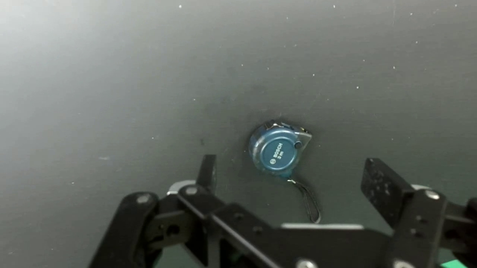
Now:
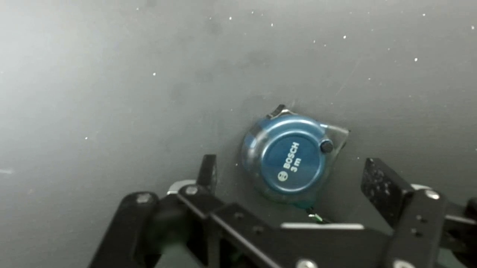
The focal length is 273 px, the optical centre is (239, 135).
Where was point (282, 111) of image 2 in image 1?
[273, 124]
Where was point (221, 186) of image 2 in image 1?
[234, 164]
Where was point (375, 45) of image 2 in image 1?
[332, 78]
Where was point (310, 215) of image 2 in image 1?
[288, 180]
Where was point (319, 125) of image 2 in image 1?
[294, 133]
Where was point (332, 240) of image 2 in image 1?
on the gripper
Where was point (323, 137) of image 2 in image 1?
[296, 139]
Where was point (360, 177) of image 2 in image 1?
[320, 157]
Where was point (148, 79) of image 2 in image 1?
[190, 102]
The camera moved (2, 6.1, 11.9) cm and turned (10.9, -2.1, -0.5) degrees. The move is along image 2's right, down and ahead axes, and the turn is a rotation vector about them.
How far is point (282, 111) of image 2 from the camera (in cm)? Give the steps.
In image 1: (273, 124)
Lens distortion: small
Without the rotation = (273, 124) rotated by (-10.9, 2.1, 0.5) degrees = (284, 177)
Parallax in y = 177 − 111 = 66 px
Pixels from centre = 177 − 135 = 42 px
Depth = (focal length × move down − pixels from centre × move ahead) / parallax = (273 × 6.1 − 42 × 11.9) / 66 = (1665.3 − 499.8) / 66 = 1165.5 / 66 = 17.7 cm
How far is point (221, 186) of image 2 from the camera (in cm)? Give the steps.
In image 1: (234, 164)
Lens distortion: small
Without the rotation = (234, 164) rotated by (-10.9, 2.1, 0.5) degrees = (244, 218)
Parallax in y = 218 − 186 = 32 px
Pixels from centre = 218 − 135 = 83 px
Depth = (focal length × move down − pixels from centre × move ahead) / parallax = (273 × 6.1 − 83 × 11.9) / 32 = (1665.3 − 987.7) / 32 = 677.6 / 32 = 21.2 cm
